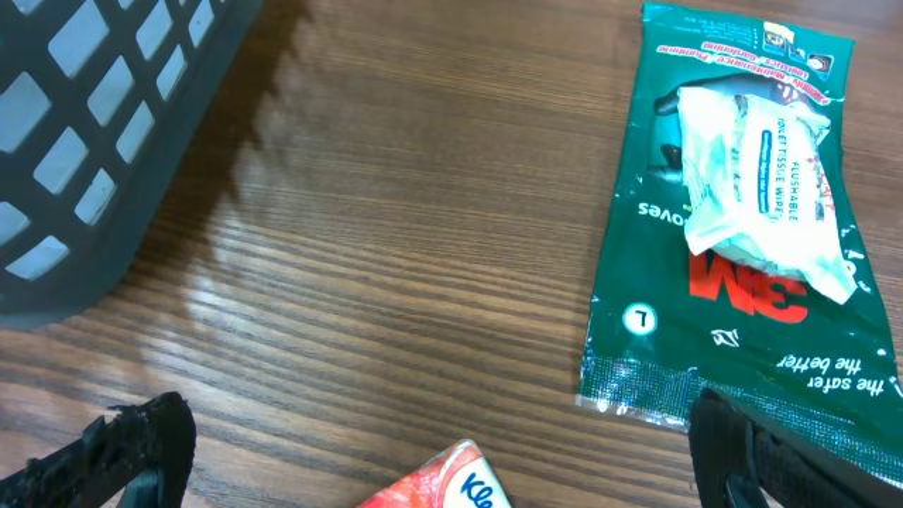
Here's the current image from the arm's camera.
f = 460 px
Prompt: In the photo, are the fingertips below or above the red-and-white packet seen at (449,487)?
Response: Above.

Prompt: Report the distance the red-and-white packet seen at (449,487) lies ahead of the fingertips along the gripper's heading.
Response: 4.5 cm.

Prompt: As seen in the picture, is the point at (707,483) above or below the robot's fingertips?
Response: Below.

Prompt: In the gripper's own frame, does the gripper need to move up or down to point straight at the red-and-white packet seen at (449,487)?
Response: Down.

